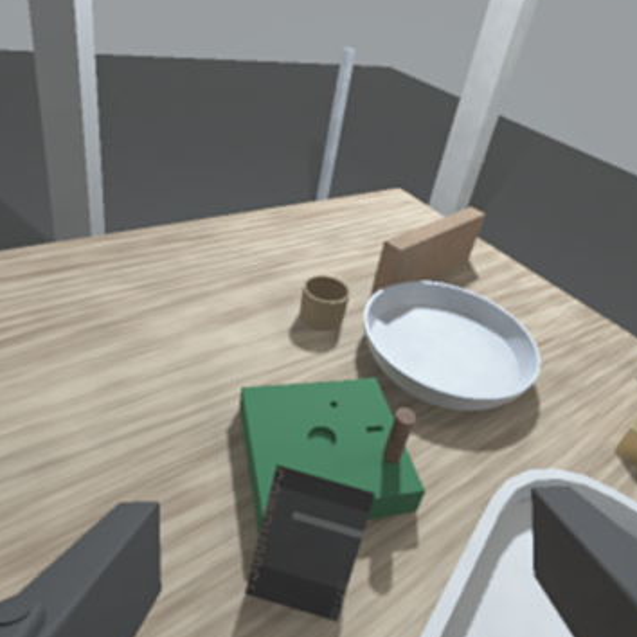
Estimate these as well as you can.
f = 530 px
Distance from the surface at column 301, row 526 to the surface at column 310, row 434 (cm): 8
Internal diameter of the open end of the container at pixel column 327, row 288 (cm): 3
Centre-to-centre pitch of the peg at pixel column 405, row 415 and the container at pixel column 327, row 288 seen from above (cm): 15
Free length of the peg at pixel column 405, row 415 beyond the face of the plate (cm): 3
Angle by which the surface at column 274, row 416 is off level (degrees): 0
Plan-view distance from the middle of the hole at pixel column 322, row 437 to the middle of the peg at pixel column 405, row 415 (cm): 4
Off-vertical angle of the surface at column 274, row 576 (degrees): 20
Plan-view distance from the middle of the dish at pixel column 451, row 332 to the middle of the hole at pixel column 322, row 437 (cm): 14
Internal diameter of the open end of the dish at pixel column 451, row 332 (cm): 13
